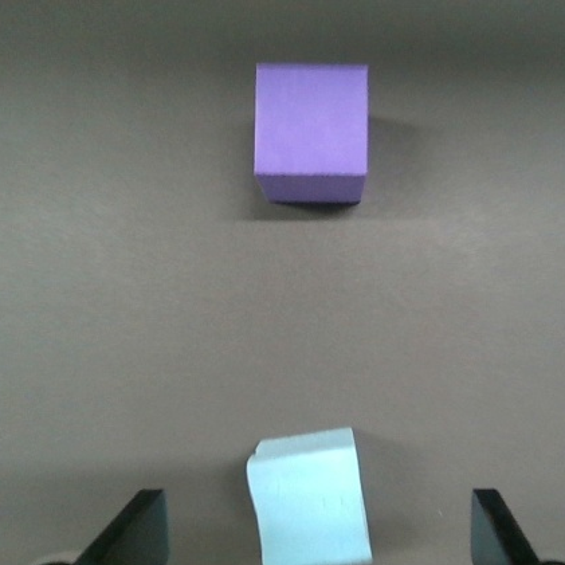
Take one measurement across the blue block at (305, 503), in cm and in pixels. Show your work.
True size: about 5.8 cm
Edges: (253, 511), (362, 495)
Size in pixels = sqrt((362 - 253)^2 + (511 - 495)^2) = 110 px
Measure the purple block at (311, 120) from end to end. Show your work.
True size: about 7.9 cm
Edges: (311, 65), (311, 203)
Size in pixels = 203 - 65 = 138 px
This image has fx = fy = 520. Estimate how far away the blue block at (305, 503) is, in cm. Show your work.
Depth = focal length * true size / size in pixels = 520 * 5.8 / 110 = 27.4 cm
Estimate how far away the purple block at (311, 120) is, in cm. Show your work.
Depth = focal length * true size / size in pixels = 520 * 7.9 / 138 = 29.8 cm
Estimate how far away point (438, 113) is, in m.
0.342
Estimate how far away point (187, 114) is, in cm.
33.8
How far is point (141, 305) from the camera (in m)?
0.334
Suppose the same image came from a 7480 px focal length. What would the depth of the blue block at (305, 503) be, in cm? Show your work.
Depth = focal length * true size / size in pixels = 7480 * 5.8 / 110 = 394.4 cm
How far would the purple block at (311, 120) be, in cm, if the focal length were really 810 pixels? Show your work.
Depth = focal length * true size / size in pixels = 810 * 7.9 / 138 = 46.4 cm
